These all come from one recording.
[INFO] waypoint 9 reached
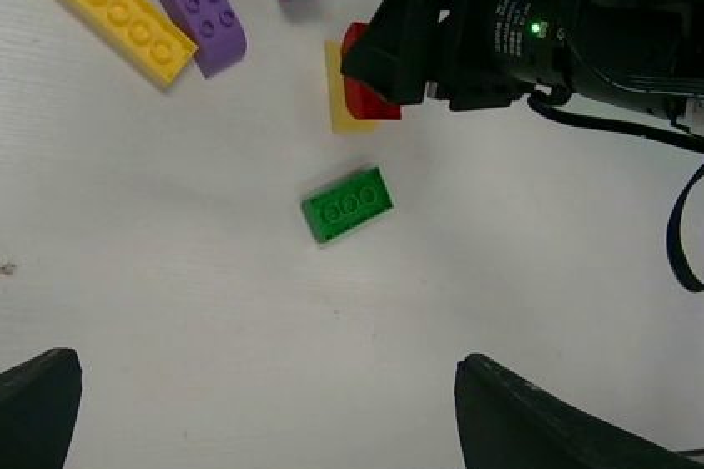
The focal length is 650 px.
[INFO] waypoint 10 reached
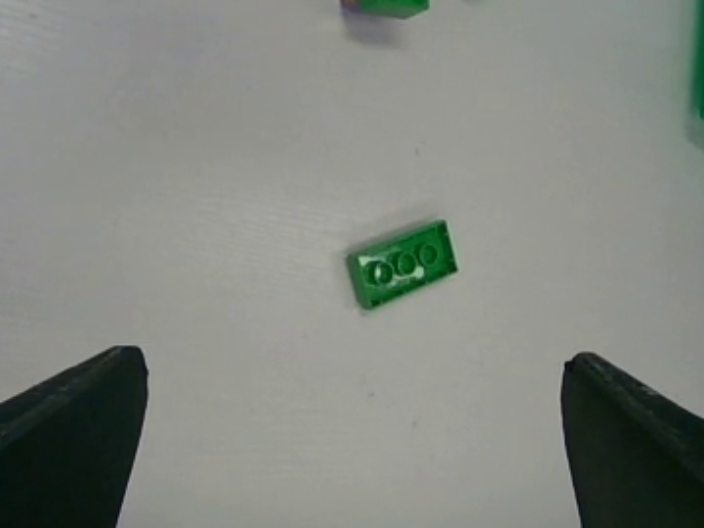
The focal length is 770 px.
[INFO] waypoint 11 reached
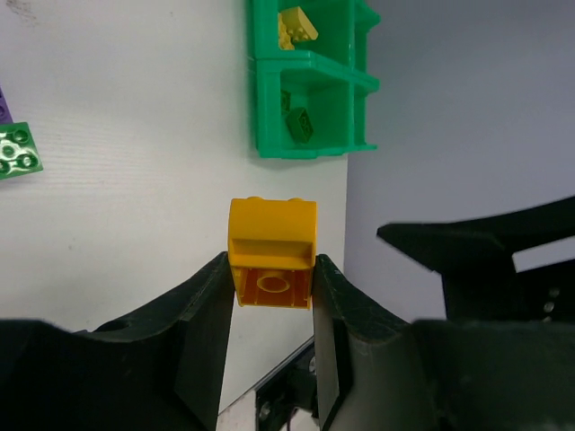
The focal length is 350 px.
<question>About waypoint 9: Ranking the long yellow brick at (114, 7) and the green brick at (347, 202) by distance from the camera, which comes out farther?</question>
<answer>The green brick is the more distant one.</answer>
